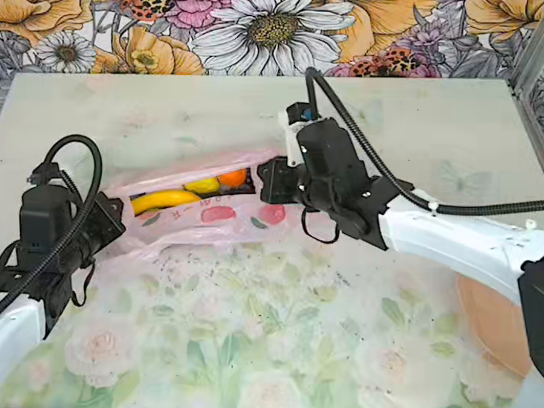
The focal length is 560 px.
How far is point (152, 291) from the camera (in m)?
0.931
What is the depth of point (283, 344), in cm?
87.5
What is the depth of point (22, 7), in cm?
113.3
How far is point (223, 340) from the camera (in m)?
0.881
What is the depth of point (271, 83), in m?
1.259
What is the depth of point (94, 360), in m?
0.862
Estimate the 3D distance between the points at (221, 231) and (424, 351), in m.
0.373
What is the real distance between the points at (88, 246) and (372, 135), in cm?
64.4
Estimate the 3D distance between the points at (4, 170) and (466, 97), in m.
0.990
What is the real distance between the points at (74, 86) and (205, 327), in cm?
62.6
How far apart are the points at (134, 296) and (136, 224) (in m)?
0.131
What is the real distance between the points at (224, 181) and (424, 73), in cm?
57.9
